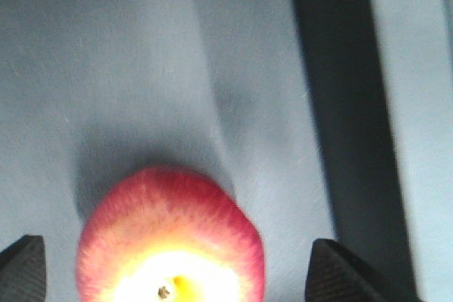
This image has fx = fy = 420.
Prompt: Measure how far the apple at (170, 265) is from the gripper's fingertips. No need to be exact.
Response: 2 centimetres away.

